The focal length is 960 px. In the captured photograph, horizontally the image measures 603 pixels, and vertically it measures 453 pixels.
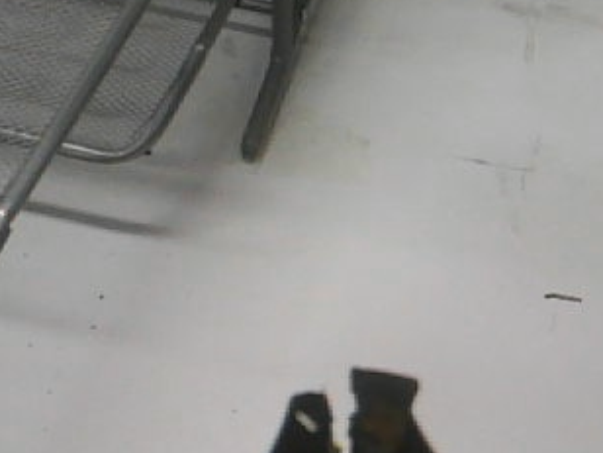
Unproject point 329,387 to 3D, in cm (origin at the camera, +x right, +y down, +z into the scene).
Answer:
(1.1, 6.2, 37.2)

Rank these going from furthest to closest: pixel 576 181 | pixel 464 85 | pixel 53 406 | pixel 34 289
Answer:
pixel 464 85
pixel 576 181
pixel 34 289
pixel 53 406

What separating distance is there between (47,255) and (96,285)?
27 mm

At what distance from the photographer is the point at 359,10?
52.3cm

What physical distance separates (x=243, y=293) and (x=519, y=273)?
0.117 m

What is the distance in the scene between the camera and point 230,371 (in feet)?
1.238

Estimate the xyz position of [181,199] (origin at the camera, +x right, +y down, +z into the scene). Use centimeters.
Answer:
(-5.4, -1.2, 43.4)

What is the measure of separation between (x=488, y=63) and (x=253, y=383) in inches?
8.71

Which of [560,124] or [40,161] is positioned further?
[560,124]

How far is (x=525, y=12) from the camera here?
1.714 feet

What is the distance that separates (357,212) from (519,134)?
0.311 feet

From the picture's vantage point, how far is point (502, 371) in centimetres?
37.7

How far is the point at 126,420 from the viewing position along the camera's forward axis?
36.3 centimetres

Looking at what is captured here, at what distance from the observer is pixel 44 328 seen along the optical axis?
0.389 metres

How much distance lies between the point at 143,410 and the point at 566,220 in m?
0.200

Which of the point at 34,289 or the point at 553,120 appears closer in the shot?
the point at 34,289

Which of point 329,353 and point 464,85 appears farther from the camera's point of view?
point 464,85

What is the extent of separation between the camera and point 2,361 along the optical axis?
0.379 meters

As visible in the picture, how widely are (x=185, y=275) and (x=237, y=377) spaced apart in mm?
54

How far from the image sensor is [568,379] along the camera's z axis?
1.227 feet

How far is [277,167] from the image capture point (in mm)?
447

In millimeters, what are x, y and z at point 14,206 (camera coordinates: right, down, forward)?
(-84, -6, 288)

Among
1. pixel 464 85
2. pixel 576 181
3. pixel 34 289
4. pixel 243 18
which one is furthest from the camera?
pixel 243 18
